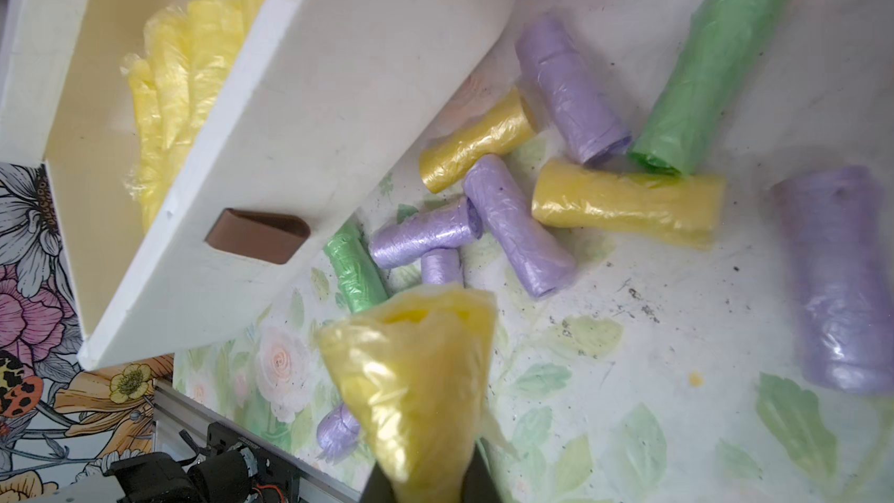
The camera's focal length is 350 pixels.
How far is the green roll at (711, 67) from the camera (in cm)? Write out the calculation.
True size ≈ 3.7 cm
Edge pixels: (682, 51), (741, 84)
Size in the image = sqrt((741 - 682)^2 + (84 - 51)^2) = 68 px
Distance from the camera = focal length * true size / size in the image = 350 * 3.7 / 68 = 19.0 cm
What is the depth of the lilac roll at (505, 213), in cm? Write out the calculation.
True size ≈ 10.8 cm
Edge pixels: (472, 167), (560, 288)
Size in the image = sqrt((560 - 472)^2 + (288 - 167)^2) = 150 px
Distance from the camera = focal length * true size / size in the image = 350 * 10.8 / 150 = 25.2 cm
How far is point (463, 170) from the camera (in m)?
0.29
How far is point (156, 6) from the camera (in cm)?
21.2
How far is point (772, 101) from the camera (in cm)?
20.9
